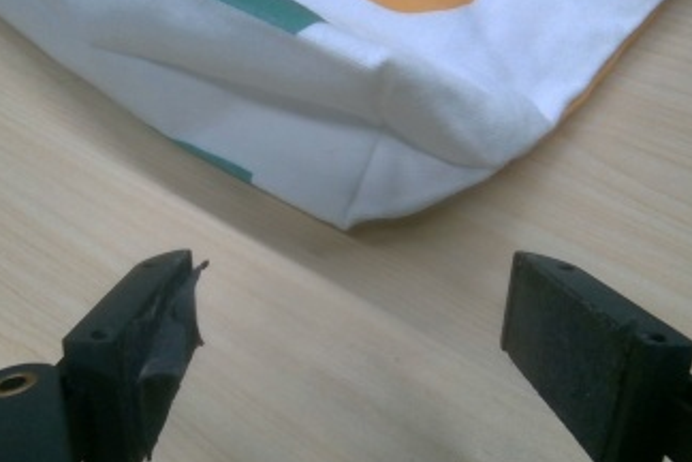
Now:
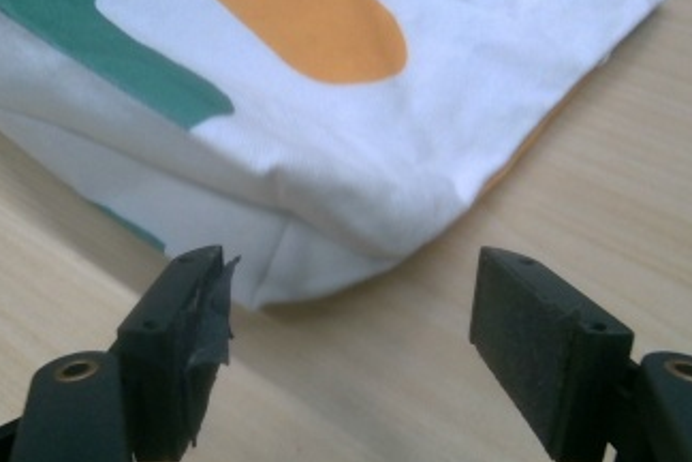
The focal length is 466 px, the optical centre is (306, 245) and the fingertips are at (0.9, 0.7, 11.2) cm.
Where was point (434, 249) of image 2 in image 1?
[513, 175]
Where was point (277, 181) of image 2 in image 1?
[385, 78]
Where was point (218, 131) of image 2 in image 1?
[324, 34]
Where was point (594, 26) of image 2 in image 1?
out of view
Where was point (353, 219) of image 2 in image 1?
[453, 121]
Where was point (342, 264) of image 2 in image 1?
[434, 177]
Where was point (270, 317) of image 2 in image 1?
[355, 239]
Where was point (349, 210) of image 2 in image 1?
[450, 112]
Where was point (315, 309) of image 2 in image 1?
[398, 230]
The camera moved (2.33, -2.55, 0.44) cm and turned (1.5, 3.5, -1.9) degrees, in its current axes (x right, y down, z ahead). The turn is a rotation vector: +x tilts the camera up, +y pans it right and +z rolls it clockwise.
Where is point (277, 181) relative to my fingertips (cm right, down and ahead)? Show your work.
Match in image 1: (385, 78)
Lens distortion: small
Without the rotation = (385, 78) rotated by (-1.5, -3.5, 1.9) degrees = (361, 95)
Shift in y = 95 − 181 = -86 px
Pixels from centre = 95 − 245 = -150 px
Depth = (focal length × move down − pixels from centre × move ahead) / shift = (466 × (-2.55) − (-150) × 0.44) / (-86) = (-1188.3 − (-66)) / (-86) = -1122.3 / (-86) = 13.0 cm
Right of the camera = (x − centre x) × depth / focal length = (277 − 306) × 13.0 / 466 = -0.8 cm
Down from the camera = (y − centre y) × depth / focal length = (181 − 245) × 13.0 / 466 = -1.8 cm
From the fingertips = (right, down, depth) − fingertips = (-0.8, -1.8, 13.0) − (0.9, 0.7, 11.2) = (-1.7, -2.5, 1.8) cm
Is that point where the fingertips would close? no
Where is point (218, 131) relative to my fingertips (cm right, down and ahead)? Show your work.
Match in image 1: (324, 34)
Lens distortion: small
Without the rotation = (324, 34) rotated by (-1.5, -3.5, 1.9) degrees = (302, 49)
Shift in x = 302 − 218 = 84 px
Pixels from centre = 302 − 306 = -4 px
Depth = (focal length × move right − pixels from centre × move ahead) / shift = (466 × 2.33 − (-4) × 0.44) / 84 = (1085.78 − (-1.76)) / 84 = 1087.54 / 84 = 12.9 cm
Right of the camera = (x − centre x) × depth / focal length = (218 − 306) × 12.9 / 466 = -2.4 cm
Down from the camera = (y − centre y) × depth / focal length = (131 − 245) × 12.9 / 466 = -3.2 cm
From the fingertips = (right, down, depth) − fingertips = (-2.4, -3.2, 12.9) − (0.9, 0.7, 11.2) = (-3.3, -3.9, 1.7) cm
Is that point where the fingertips would close? no
